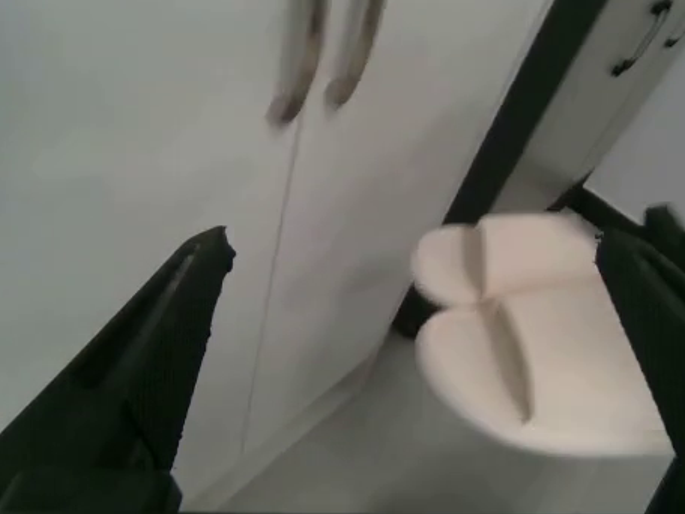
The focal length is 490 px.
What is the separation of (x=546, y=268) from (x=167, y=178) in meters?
0.251

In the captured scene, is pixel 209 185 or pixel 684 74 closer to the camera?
pixel 209 185

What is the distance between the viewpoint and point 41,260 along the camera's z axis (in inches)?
6.85

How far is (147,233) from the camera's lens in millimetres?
205

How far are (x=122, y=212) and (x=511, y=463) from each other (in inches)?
32.50

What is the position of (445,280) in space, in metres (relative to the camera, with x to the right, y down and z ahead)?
(0.073, 0.016, 0.343)

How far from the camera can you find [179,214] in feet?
0.701

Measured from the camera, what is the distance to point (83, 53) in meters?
0.153

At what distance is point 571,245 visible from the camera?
34.0 centimetres

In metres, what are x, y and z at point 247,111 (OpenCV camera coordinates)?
(-0.042, -0.064, 0.218)

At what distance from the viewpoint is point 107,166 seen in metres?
0.177

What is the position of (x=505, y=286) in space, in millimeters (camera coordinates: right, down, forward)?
(110, 20, 324)

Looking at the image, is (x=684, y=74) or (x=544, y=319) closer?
(x=544, y=319)

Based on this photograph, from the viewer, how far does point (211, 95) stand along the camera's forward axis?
19.7cm

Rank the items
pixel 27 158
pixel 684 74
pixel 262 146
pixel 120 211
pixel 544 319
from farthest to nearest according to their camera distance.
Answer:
pixel 684 74, pixel 544 319, pixel 262 146, pixel 120 211, pixel 27 158

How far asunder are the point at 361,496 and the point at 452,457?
172mm

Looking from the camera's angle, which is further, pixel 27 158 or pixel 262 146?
pixel 262 146

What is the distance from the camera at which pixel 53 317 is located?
189 millimetres

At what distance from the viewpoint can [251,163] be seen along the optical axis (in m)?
0.239

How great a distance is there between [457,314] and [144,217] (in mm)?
206

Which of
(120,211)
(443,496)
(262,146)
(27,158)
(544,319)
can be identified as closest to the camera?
(27,158)

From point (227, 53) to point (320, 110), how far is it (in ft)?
0.276

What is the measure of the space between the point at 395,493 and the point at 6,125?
2.430ft
